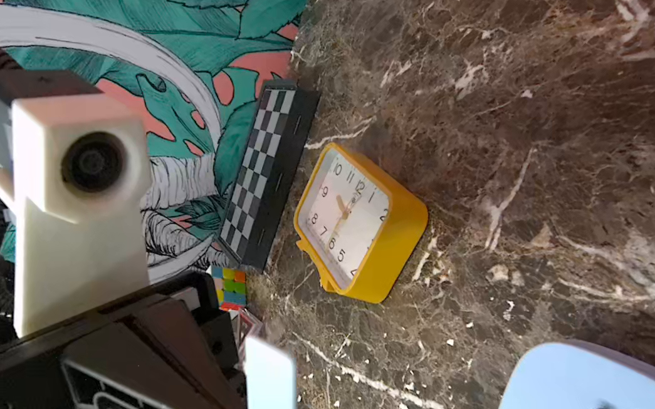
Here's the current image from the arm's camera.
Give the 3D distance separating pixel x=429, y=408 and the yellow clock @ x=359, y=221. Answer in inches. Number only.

6.4

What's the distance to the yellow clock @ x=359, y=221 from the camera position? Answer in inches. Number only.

15.4

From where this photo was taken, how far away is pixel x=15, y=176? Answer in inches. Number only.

5.2

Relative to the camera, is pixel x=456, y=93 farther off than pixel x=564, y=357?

yes

